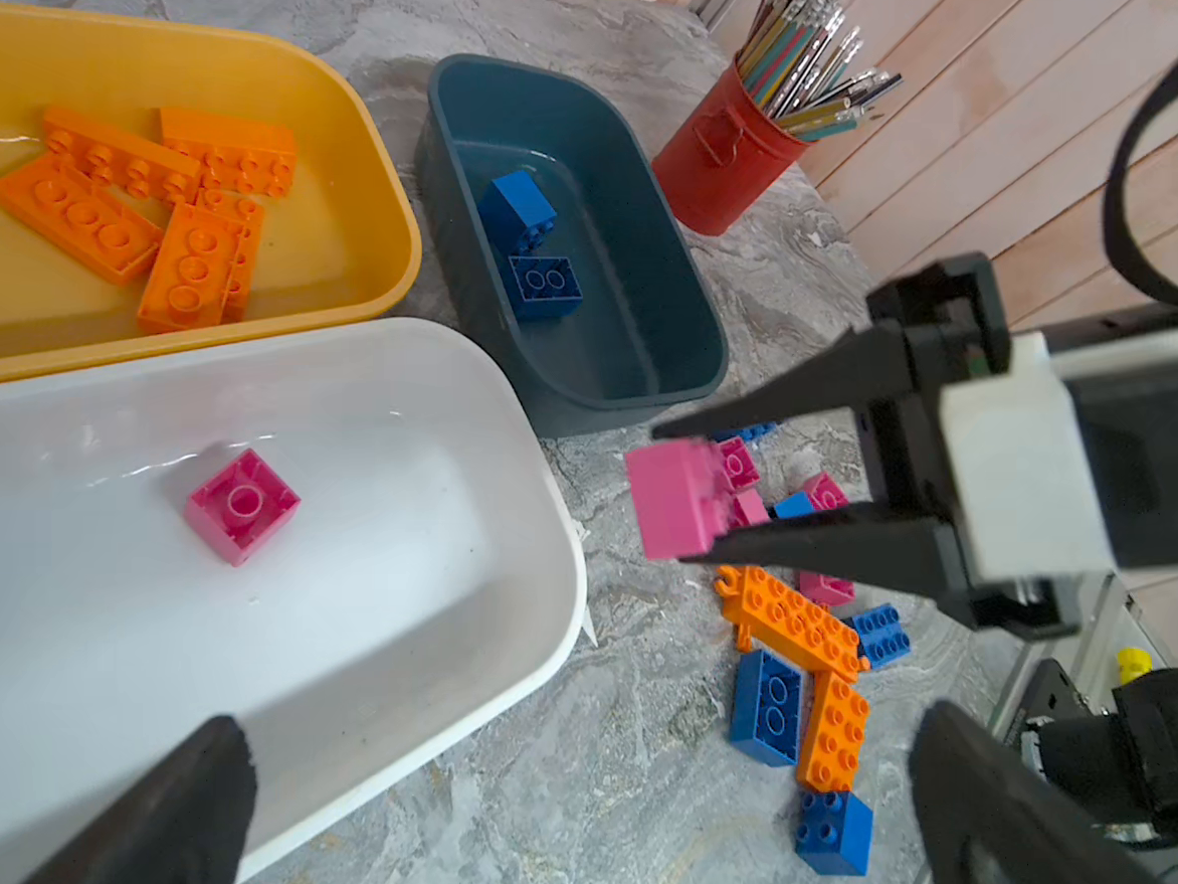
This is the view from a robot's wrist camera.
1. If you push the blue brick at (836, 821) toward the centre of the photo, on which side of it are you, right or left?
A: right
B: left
A
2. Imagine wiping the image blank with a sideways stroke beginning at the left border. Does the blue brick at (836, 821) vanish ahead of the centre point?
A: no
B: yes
A
